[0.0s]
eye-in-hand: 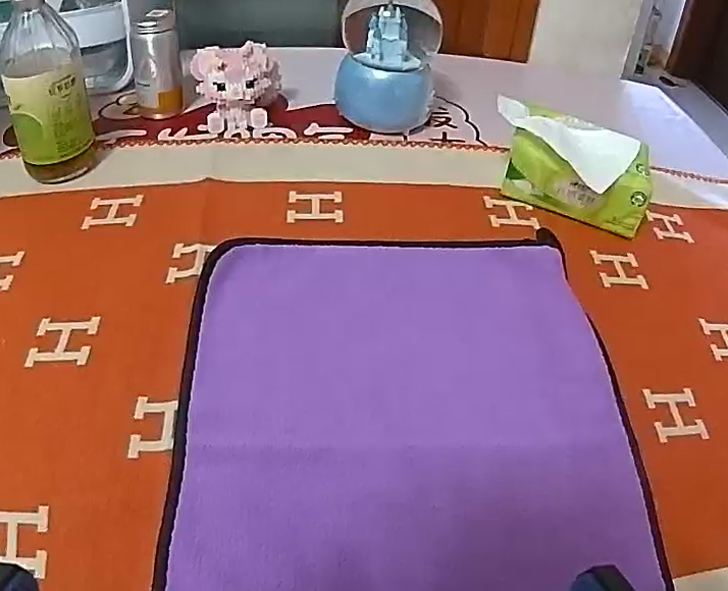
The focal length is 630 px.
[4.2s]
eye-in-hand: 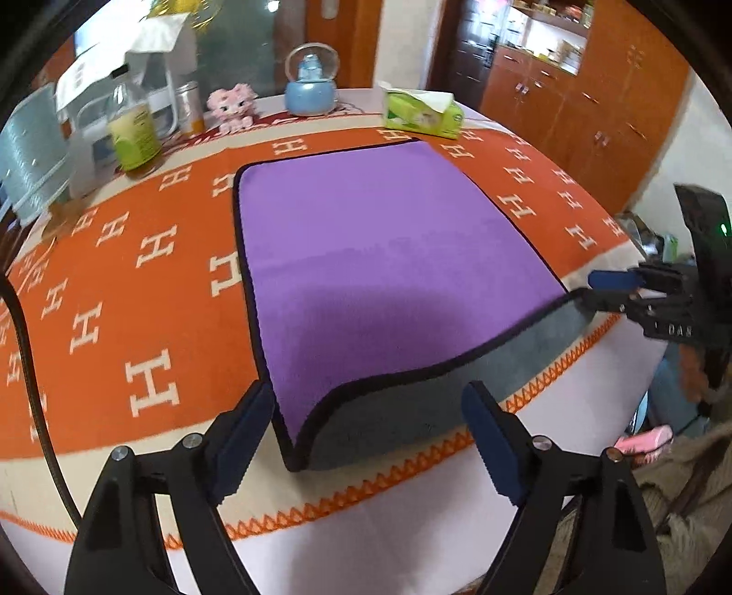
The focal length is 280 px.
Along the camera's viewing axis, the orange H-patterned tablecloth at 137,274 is 20.6 cm out.
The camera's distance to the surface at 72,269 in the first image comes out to 45.2 cm.
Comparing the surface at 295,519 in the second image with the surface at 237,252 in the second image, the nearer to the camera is the surface at 295,519 in the second image.
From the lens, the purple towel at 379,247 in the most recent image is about 24.1 cm away.
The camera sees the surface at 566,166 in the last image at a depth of 131.9 cm.
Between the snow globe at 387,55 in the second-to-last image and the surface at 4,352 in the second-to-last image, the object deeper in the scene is the snow globe at 387,55 in the second-to-last image.
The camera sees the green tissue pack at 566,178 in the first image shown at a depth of 52.6 cm.
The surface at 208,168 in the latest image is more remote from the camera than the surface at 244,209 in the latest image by 5.6 cm.
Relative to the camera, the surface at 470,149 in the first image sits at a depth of 62.8 cm.
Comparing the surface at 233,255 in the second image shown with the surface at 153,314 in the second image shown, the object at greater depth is the surface at 233,255 in the second image shown.
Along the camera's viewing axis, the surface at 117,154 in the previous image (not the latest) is 57.3 cm out.
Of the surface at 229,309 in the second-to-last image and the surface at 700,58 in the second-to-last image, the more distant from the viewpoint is the surface at 700,58 in the second-to-last image.
